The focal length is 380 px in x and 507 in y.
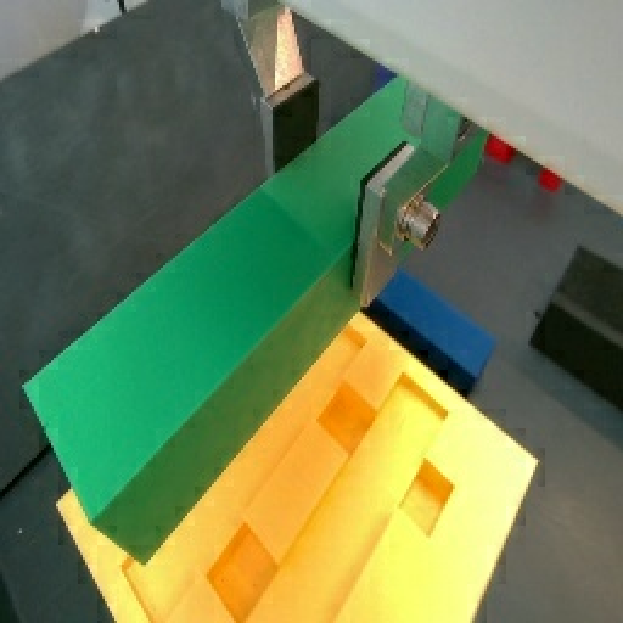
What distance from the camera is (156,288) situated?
12.3 cm

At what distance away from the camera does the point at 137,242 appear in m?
0.366

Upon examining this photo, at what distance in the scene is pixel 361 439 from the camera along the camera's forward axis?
28.8cm

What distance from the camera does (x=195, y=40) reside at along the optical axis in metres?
0.399

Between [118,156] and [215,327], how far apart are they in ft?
0.998

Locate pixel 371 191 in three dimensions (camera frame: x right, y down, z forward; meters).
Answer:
(0.021, -0.029, 0.118)

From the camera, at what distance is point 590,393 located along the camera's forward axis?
1.092 feet

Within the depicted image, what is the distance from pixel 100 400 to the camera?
10.4cm

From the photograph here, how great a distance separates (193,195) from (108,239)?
0.090m

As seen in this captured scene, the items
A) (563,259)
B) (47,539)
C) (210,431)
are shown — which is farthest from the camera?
(563,259)

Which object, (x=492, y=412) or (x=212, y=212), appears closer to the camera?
(x=492, y=412)

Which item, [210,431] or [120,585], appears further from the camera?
[120,585]

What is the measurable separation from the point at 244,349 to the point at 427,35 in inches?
3.09

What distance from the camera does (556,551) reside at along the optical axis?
0.904 feet

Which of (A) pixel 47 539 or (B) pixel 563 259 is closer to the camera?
(A) pixel 47 539

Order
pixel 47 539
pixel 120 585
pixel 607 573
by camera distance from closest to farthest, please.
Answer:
1. pixel 120 585
2. pixel 607 573
3. pixel 47 539

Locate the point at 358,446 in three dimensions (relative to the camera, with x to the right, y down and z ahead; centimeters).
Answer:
(3.9, 7.1, 27.3)

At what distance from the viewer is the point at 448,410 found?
10.77 inches

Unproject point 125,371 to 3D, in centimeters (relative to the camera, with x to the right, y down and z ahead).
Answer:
(-5.1, 1.2, 10.9)

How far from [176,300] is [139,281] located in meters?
0.274

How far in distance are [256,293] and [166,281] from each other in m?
0.030

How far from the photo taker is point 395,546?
0.233 m

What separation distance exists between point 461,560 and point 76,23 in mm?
886
